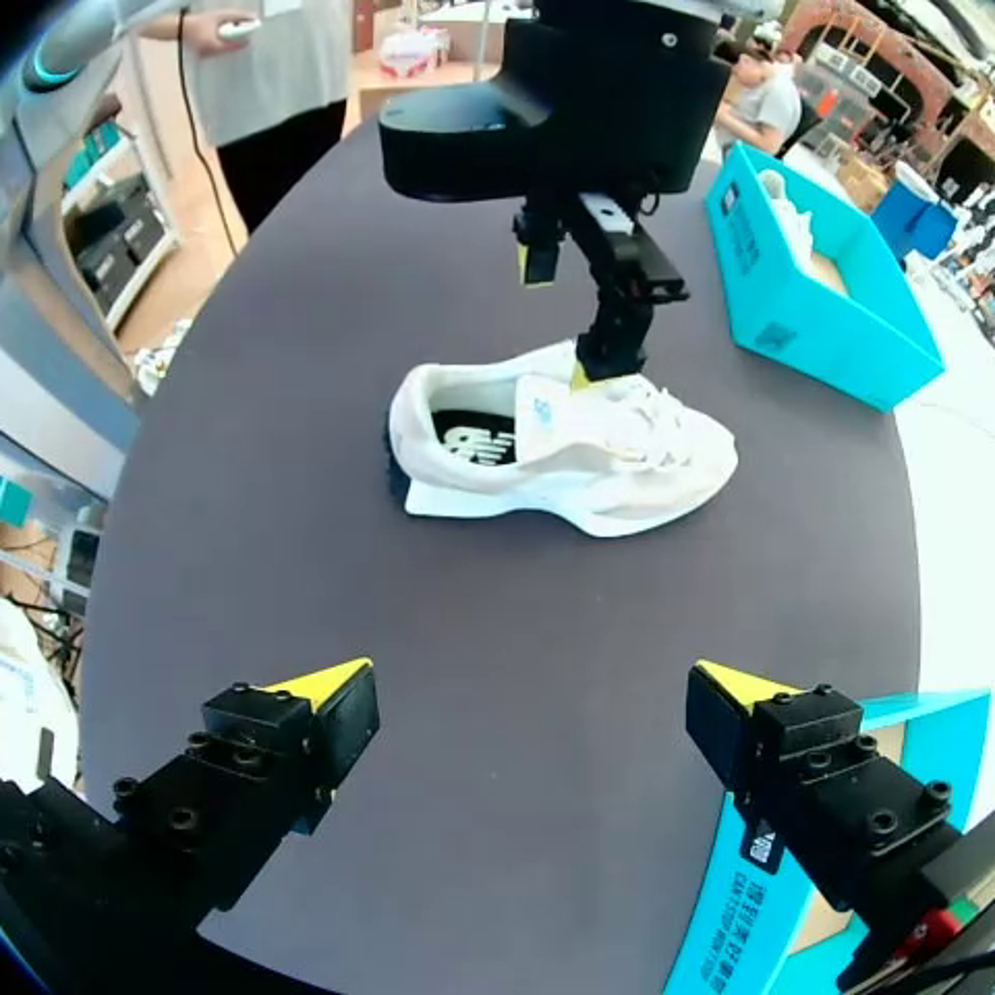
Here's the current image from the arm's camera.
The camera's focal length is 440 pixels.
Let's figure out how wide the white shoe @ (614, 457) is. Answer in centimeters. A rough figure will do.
approximately 12 centimeters

